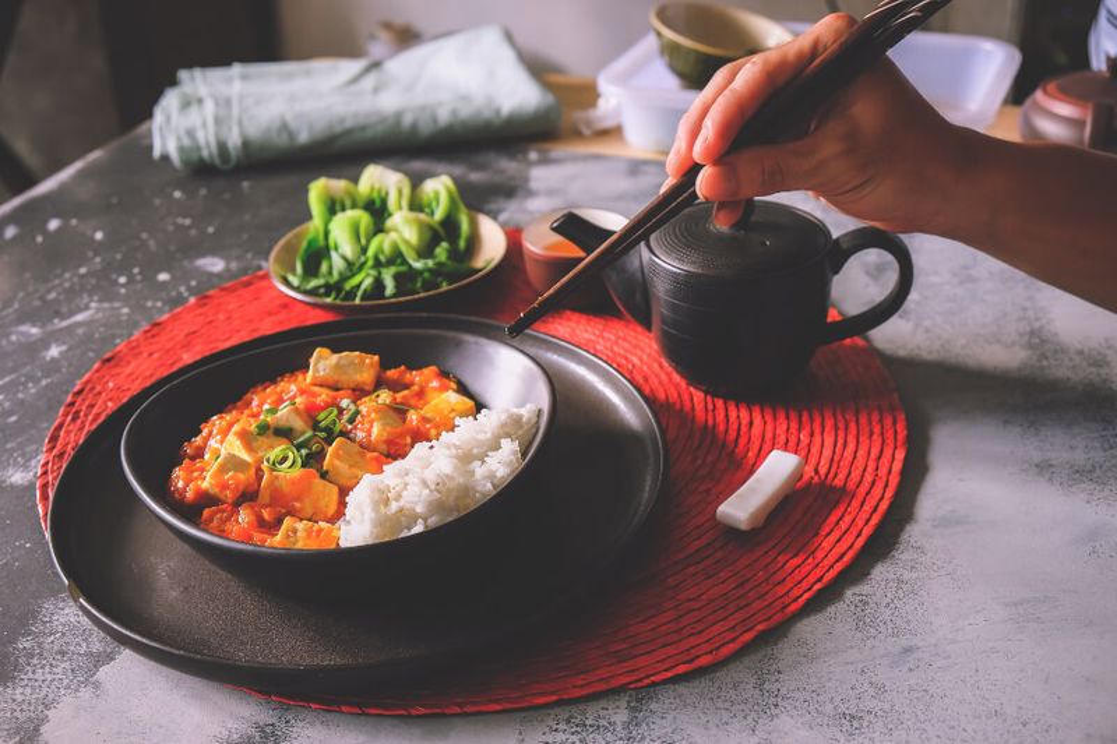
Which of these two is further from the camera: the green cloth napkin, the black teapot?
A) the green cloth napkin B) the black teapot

A

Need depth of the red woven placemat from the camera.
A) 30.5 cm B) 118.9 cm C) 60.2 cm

C

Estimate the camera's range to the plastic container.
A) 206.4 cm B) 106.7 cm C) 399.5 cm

B

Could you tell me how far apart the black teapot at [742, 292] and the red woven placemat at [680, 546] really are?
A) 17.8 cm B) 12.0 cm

B

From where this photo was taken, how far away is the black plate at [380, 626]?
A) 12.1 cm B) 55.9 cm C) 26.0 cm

B

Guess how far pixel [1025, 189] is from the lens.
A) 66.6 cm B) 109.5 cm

A

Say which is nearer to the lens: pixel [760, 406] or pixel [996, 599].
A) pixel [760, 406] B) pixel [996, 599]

B

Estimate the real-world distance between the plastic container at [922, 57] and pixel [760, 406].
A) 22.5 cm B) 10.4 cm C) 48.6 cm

C

